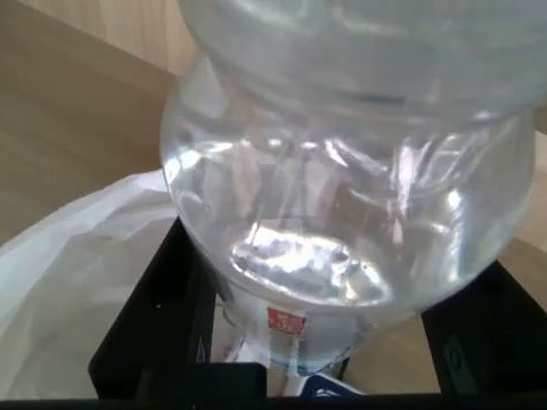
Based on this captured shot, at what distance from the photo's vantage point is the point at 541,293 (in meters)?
0.441

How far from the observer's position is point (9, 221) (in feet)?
1.231

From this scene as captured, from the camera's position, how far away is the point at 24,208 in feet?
1.263

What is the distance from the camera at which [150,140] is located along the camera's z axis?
0.459m

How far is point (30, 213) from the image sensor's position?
1.258 ft

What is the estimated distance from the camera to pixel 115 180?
425 millimetres
